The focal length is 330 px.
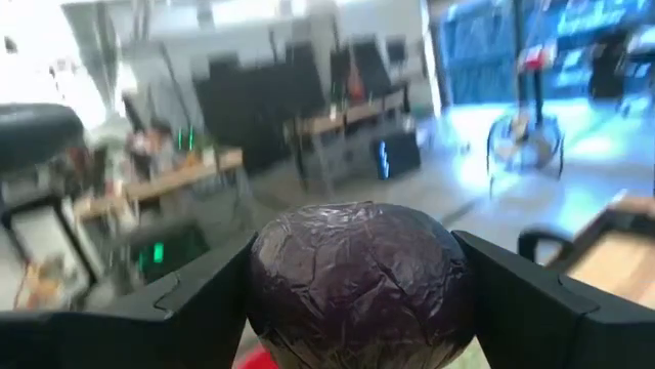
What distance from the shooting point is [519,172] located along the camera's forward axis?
3252 mm

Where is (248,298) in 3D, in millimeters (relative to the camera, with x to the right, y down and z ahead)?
(-21, 29, 86)

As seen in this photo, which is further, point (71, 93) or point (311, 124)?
point (311, 124)

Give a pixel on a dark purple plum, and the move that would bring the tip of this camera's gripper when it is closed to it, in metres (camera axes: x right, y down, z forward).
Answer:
(357, 282), offset (-0.004, 0.002, -0.035)

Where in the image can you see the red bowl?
[256, 360]

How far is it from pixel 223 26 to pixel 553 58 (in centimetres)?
382.8

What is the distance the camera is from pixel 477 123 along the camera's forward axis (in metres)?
4.710

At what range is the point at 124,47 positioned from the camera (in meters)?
3.236

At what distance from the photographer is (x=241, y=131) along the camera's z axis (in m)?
3.721

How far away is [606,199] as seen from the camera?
7.899ft

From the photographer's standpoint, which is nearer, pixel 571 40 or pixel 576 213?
pixel 576 213

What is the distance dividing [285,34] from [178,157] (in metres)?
1.915

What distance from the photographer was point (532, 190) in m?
2.845

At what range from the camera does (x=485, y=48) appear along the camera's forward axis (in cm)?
446.5

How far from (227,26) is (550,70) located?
3.788 meters

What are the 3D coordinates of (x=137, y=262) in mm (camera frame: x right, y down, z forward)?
(-1578, 613, 2701)

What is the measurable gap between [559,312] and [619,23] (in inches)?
189.40

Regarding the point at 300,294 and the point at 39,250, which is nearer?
the point at 300,294

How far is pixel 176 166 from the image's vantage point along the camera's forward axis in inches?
118.82
